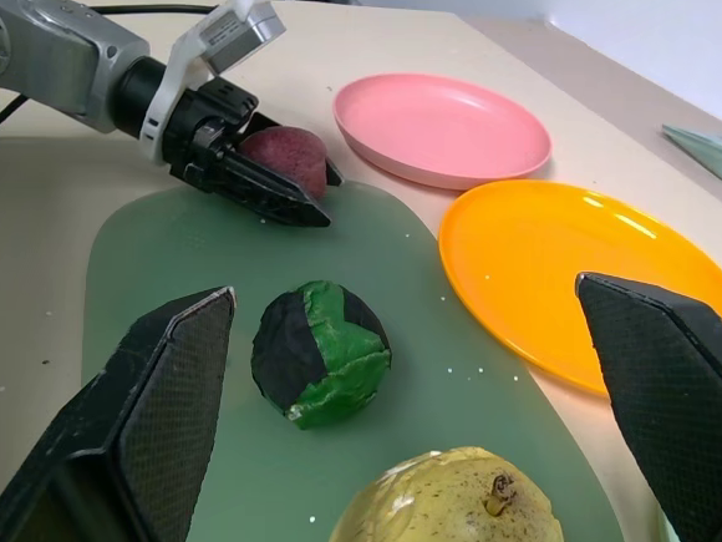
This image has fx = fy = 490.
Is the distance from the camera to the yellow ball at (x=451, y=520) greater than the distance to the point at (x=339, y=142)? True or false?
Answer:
False
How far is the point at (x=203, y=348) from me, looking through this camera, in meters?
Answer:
0.081 m
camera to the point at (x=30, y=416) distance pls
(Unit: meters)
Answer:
0.208 m
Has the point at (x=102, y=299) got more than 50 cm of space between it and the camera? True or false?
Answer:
False
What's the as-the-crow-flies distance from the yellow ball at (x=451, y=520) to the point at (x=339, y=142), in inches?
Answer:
13.6 in
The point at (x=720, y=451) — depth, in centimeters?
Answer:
6.4 cm
